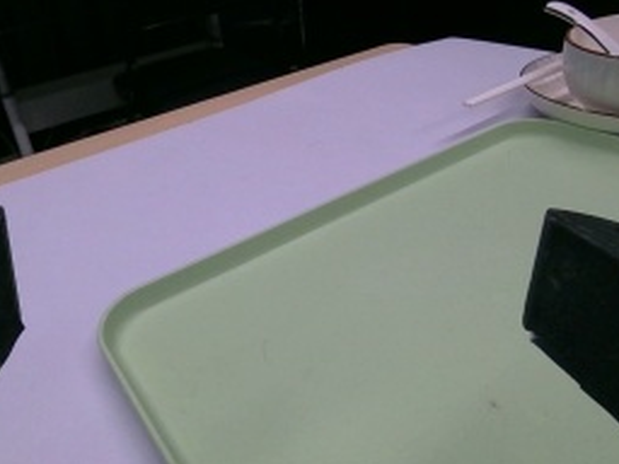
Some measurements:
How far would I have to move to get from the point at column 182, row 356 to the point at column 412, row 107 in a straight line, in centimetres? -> 35.6 cm
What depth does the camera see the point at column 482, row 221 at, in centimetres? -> 34.5 cm
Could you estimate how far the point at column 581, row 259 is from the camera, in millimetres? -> 90 mm
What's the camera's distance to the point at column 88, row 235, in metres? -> 0.350 m
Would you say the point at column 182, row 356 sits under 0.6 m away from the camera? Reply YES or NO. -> YES
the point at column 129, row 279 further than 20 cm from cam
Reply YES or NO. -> YES
